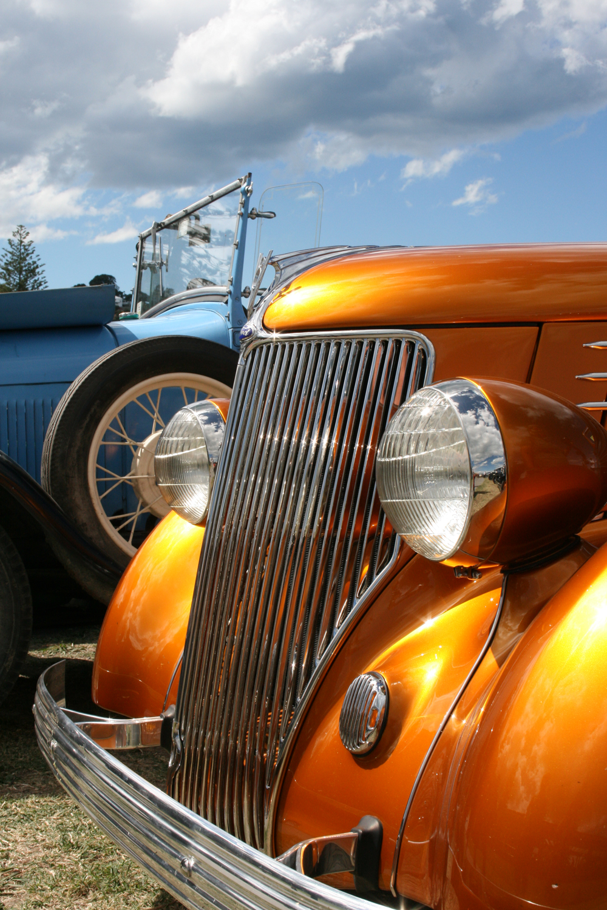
Input: Looking at this photo, what's the depth of the headlight lens at (441, 469)? (in metres) Answer in JSON.
Output: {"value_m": 1.53}
Input: Looking at this photo, what's the depth of the windshield glass at (189, 253)? (in metres) Answer in JSON.
Output: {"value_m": 3.95}
Input: Looking at this photo, what's the depth of the chrome trim strip at (441, 730)? (in metres) Answer in JSON.
Output: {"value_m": 1.50}
Input: Looking at this photo, what's the depth of the chrome grille? (in metres) Answer in JSON.
Output: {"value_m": 1.72}
Input: Looking at this photo, what's the depth of the wire spoke wheel at (125, 437)? (in metres) Answer in JSON.
Output: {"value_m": 3.10}
Input: Looking at this photo, what's the depth of point (252, 684)? (in metres) Answer in JSON.
Output: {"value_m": 1.71}
Input: How far does point (570, 285) lie from the point of view of this shot? (in metres) Answer in JSON.
Output: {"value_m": 1.74}
